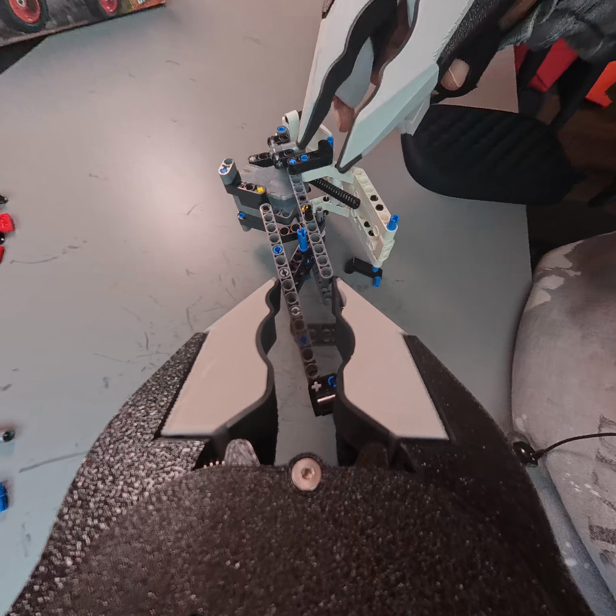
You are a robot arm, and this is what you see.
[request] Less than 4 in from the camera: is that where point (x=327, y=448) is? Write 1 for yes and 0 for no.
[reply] 0
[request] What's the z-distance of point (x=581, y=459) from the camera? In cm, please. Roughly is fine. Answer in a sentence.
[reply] The z-distance from the camera to point (x=581, y=459) is 15 cm.
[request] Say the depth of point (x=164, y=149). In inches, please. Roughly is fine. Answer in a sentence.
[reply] Relative to the camera, point (x=164, y=149) sits at a depth of 10 in.
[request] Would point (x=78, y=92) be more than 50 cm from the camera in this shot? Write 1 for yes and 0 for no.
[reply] 0
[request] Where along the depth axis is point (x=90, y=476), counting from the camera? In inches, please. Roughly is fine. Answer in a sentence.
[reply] Seen from the camera, point (x=90, y=476) lies at a depth of 2 in.
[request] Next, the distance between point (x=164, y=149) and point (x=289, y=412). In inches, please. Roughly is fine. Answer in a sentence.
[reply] The real-world distance between point (x=164, y=149) and point (x=289, y=412) is approximately 11 in.
